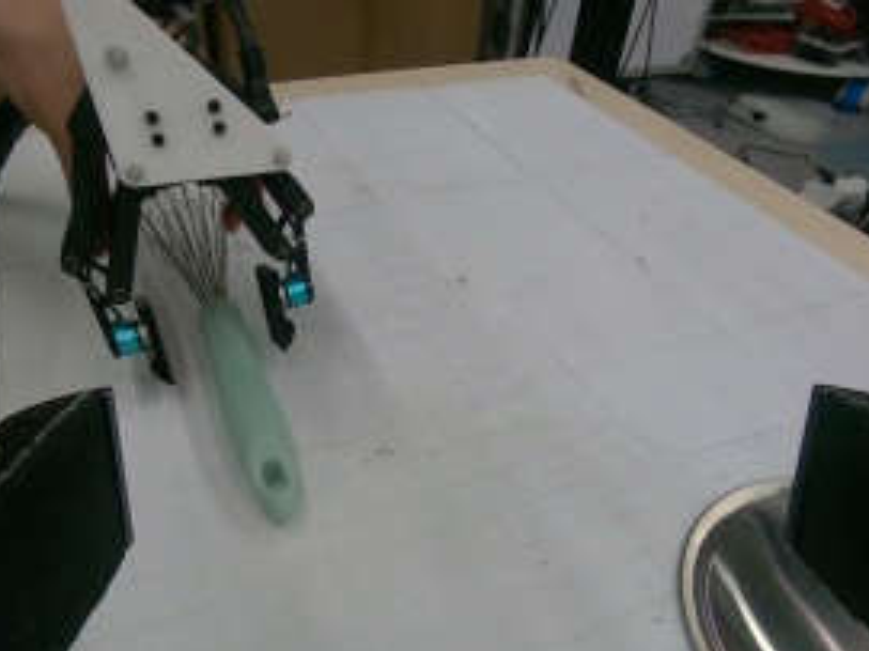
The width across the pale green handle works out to 2.2 centimetres.
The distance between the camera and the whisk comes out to 45.4 centimetres.
